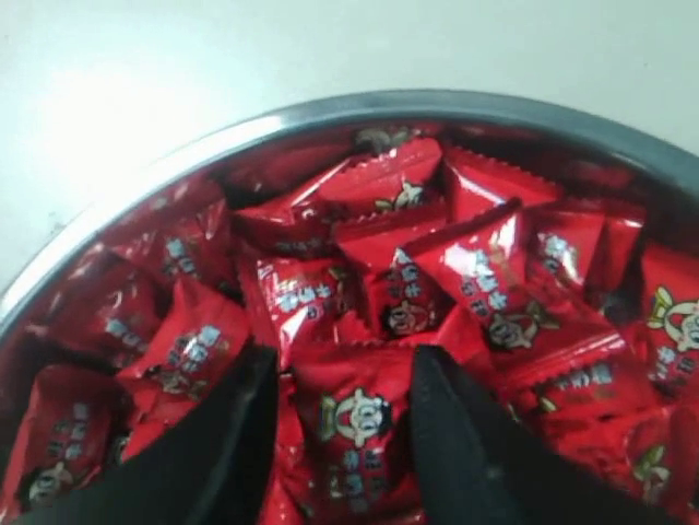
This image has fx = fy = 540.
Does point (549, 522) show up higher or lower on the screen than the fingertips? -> lower
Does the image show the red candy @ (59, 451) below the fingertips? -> yes
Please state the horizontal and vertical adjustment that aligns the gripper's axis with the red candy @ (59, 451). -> left 71mm; down 24mm
